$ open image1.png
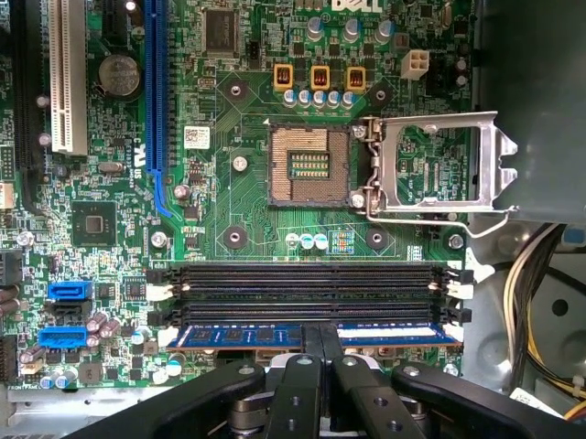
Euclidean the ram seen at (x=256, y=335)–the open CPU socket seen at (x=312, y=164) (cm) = 9
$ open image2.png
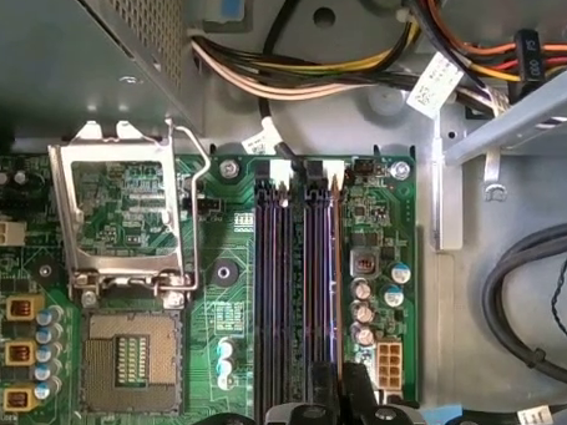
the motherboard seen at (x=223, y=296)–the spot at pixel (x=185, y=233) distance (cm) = 3
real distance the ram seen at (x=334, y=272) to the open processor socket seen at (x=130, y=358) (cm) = 9
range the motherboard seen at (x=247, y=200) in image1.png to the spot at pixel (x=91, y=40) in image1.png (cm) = 11
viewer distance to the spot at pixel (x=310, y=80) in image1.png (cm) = 18
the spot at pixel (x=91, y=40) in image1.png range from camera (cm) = 18
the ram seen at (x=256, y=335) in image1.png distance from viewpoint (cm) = 18
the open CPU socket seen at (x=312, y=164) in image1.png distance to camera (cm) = 19
